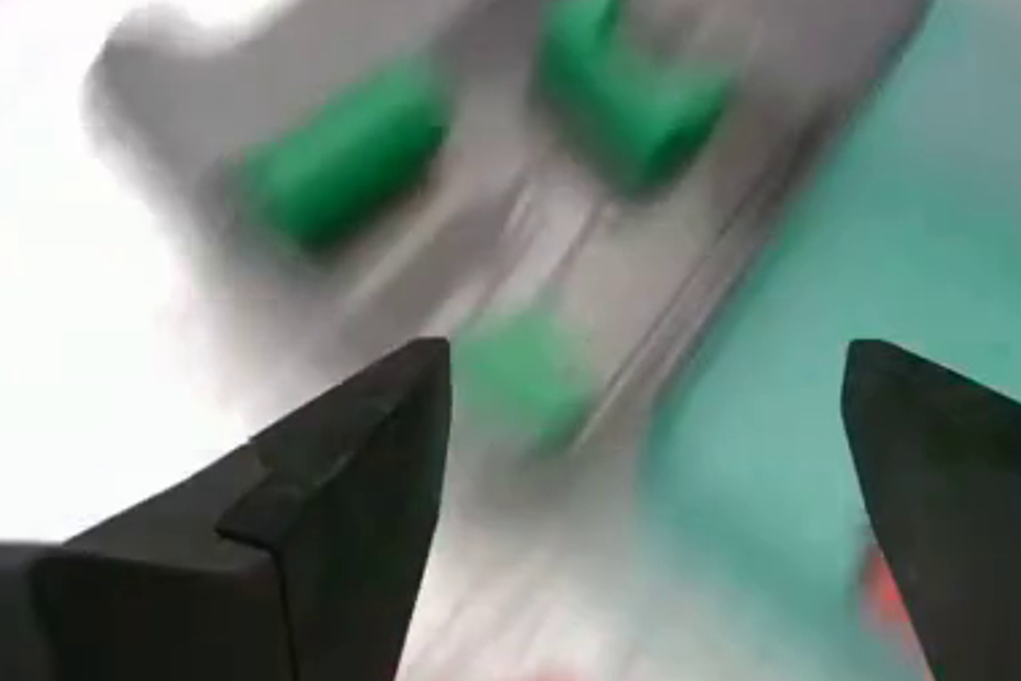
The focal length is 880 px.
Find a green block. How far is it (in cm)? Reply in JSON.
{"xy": [324, 178], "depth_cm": 22.9}
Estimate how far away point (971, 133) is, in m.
0.284
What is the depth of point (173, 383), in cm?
23.3
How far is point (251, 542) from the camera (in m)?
0.060
